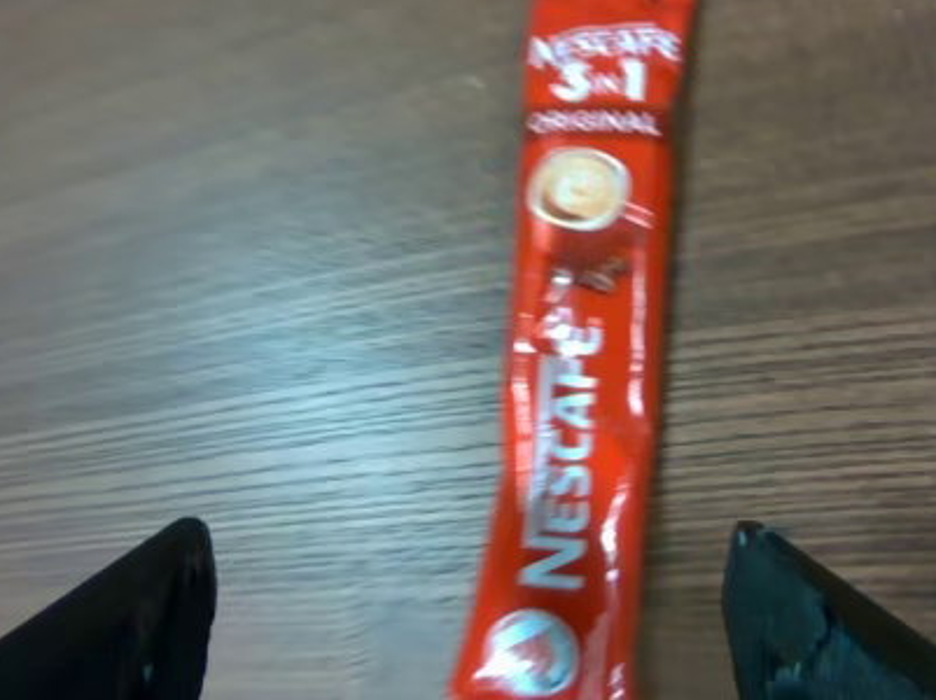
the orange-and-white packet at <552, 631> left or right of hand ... Right.
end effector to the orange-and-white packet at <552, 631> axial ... 21 millimetres.
